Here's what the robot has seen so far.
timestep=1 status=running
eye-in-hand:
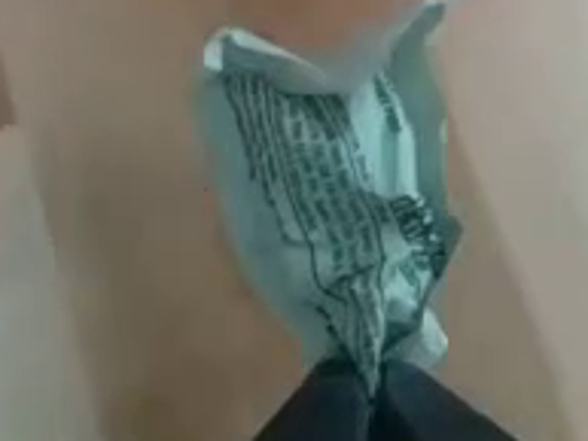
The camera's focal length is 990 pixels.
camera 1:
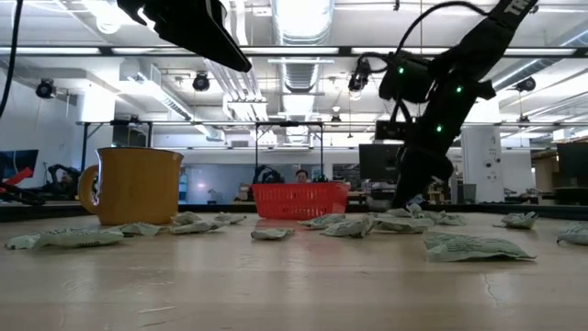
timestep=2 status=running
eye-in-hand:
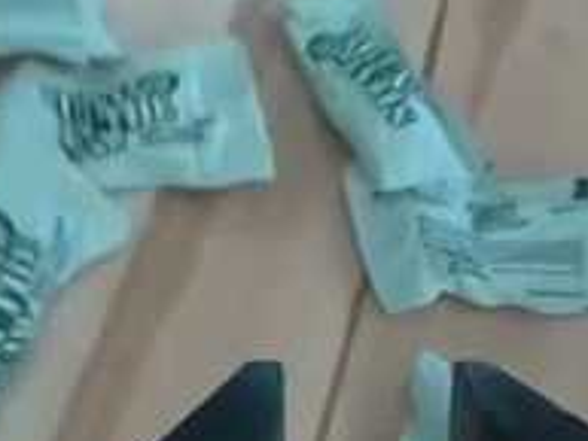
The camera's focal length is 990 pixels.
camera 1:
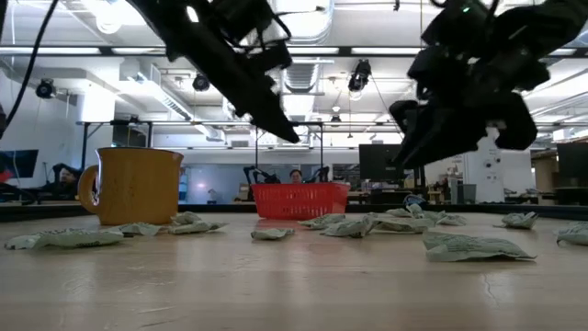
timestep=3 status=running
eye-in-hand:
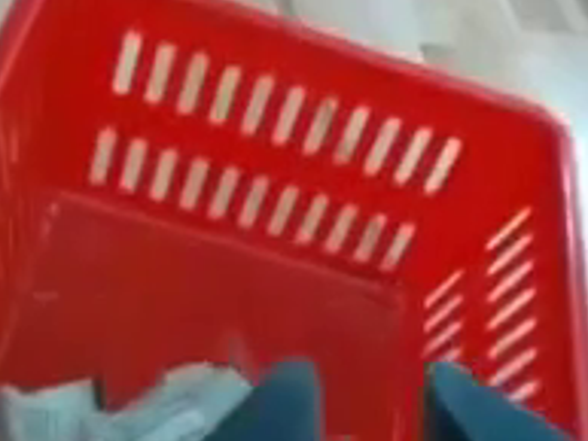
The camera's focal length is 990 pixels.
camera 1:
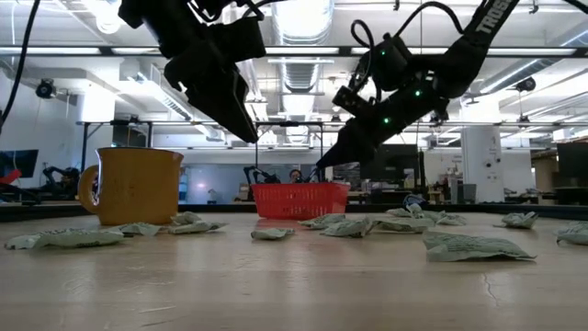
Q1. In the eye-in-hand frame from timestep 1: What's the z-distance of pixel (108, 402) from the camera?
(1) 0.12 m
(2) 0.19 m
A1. 1

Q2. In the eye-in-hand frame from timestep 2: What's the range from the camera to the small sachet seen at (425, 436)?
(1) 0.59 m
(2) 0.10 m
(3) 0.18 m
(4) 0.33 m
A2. 3

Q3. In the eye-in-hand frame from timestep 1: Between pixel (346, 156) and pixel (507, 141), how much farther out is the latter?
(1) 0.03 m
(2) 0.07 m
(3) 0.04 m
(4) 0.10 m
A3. 1

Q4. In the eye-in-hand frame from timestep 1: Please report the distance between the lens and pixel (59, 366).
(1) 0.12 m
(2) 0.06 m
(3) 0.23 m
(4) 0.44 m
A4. 1

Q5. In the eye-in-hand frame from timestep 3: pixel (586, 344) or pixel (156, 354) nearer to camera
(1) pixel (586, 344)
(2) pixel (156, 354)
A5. 1

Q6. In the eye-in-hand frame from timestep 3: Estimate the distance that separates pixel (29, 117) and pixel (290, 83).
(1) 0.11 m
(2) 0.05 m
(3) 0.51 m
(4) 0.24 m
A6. 2

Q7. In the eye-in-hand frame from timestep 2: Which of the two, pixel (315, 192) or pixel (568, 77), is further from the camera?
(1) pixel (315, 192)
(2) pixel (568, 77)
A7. 2

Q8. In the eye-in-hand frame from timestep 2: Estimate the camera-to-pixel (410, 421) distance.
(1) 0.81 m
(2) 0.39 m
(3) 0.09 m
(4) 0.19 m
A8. 4

